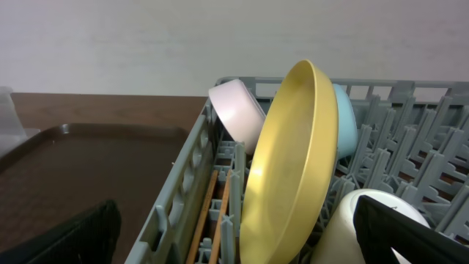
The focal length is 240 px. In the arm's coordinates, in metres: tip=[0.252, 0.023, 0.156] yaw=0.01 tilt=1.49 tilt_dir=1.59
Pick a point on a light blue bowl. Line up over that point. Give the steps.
Light blue bowl: at (347, 138)
Going straight down, the gripper lands: below the image
Offset right in the image ≈ 0.137 m
Offset up in the image ≈ 0.187 m
Image right, in the arm's axes = (cos(yaw), sin(yaw)) = (cos(0.01), sin(0.01)) = (1.000, 0.010)
Image up, in the arm's axes = (-sin(yaw), cos(yaw)) = (-0.010, 1.000)
Move = offset right × image right + offset up × image up = 0.137 × (1.000, 0.010) + 0.187 × (-0.010, 1.000) = (0.135, 0.188) m
Target = tip + move = (0.252, 0.023) + (0.135, 0.188) = (0.387, 0.211) m
Length of the move = √(0.135² + 0.188²) = 0.231 m
Already lined up (within 0.02 m)? 0.231 ≥ 0.02, so no
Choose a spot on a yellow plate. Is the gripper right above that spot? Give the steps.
Yellow plate: at (294, 160)
Going straight down, the gripper lands: below the image
Offset right in the image ≈ 0.058 m
Offset up in the image ≈ 0.131 m
Image right, in the arm's axes = (cos(yaw), sin(yaw)) = (cos(0.01), sin(0.01)) = (1.000, 0.010)
Image up, in the arm's axes = (-sin(yaw), cos(yaw)) = (-0.010, 1.000)
Move = offset right × image right + offset up × image up = 0.058 × (1.000, 0.010) + 0.131 × (-0.010, 1.000) = (0.057, 0.132) m
Target = tip + move = (0.252, 0.023) + (0.057, 0.132) = (0.309, 0.155) m
Length of the move = √(0.057² + 0.132²) = 0.144 m
Lined up (within 0.02 m)? 0.144 ≥ 0.02, so no
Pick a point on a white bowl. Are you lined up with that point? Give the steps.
White bowl: at (242, 116)
Going straight down, the gripper lands: below the image
Offset right in the image ≈ 0.008 m
Offset up in the image ≈ 0.216 m
Image right, in the arm's axes = (cos(yaw), sin(yaw)) = (cos(0.01), sin(0.01)) = (1.000, 0.010)
Image up, in the arm's axes = (-sin(yaw), cos(yaw)) = (-0.010, 1.000)
Move = offset right × image right + offset up × image up = 0.008 × (1.000, 0.010) + 0.216 × (-0.010, 1.000) = (0.006, 0.216) m
Target = tip + move = (0.252, 0.023) + (0.006, 0.216) = (0.258, 0.239) m
Length of the move = √(0.006² + 0.216²) = 0.216 m
Lined up (within 0.02 m)? 0.216 ≥ 0.02, so no
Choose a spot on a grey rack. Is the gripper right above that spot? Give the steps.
Grey rack: at (407, 162)
Going straight down, the gripper lands: below the image
Offset right in the image ≈ 0.248 m
Offset up in the image ≈ 0.216 m
Image right, in the arm's axes = (cos(yaw), sin(yaw)) = (cos(0.01), sin(0.01)) = (1.000, 0.010)
Image up, in the arm's axes = (-sin(yaw), cos(yaw)) = (-0.010, 1.000)
Move = offset right × image right + offset up × image up = 0.248 × (1.000, 0.010) + 0.216 × (-0.010, 1.000) = (0.246, 0.218) m
Target = tip + move = (0.252, 0.023) + (0.246, 0.218) = (0.498, 0.241) m
Length of the move = √(0.246² + 0.218²) = 0.329 m
Lined up (within 0.02 m)? 0.329 ≥ 0.02, so no
